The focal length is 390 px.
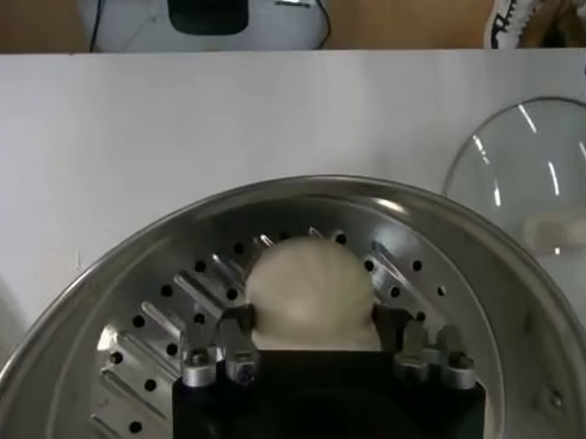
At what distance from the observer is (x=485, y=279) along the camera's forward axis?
22.7cm

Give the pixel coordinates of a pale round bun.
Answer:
(307, 292)

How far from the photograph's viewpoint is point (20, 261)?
1.100ft

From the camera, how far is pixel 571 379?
0.679 ft

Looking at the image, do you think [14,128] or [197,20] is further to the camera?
[197,20]

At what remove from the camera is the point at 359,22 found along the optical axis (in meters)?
1.16

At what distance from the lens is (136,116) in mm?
358

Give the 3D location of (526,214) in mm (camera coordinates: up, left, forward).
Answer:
(6, -260, 429)

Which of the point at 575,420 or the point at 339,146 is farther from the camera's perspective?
the point at 339,146

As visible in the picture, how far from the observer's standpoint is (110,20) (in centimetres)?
90.2

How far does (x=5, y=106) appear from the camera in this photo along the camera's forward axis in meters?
0.34

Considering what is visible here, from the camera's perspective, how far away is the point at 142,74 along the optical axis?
362 mm

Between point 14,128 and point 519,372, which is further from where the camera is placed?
point 14,128

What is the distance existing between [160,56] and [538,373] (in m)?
0.39

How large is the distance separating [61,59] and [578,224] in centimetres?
51.3

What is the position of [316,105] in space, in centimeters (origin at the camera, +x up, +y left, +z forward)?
(11.5, -2.4, 39.6)

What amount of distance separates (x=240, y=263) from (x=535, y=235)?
1.082 feet

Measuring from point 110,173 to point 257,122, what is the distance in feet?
0.47
